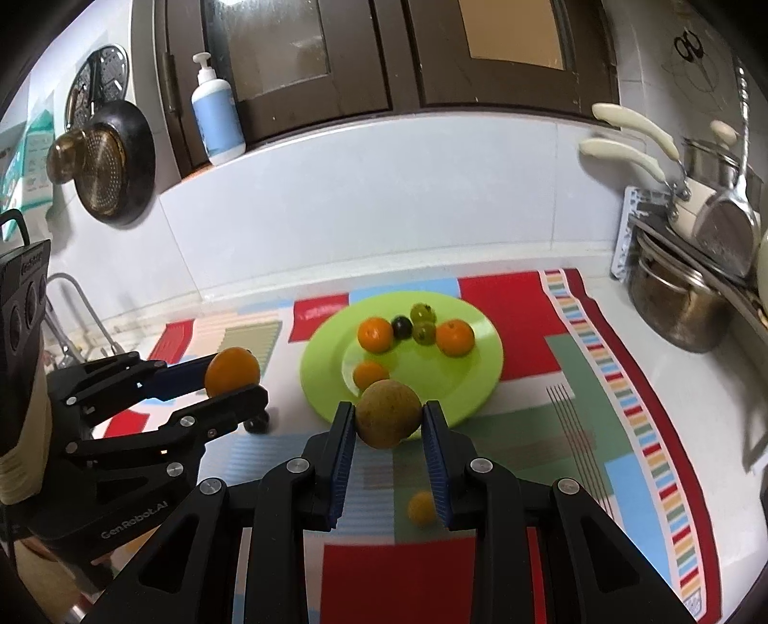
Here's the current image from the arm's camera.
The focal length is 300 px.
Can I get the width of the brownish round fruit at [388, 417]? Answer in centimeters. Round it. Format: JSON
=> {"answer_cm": 3}
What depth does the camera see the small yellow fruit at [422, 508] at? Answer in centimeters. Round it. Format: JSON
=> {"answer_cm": 18}
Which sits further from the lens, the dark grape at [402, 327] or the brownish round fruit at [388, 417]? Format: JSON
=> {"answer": "dark grape"}
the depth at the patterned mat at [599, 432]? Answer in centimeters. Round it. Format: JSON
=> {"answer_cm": 21}
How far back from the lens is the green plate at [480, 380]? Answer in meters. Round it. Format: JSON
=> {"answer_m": 0.27}
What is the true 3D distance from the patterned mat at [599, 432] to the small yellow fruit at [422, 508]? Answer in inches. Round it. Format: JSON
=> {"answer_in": 7}
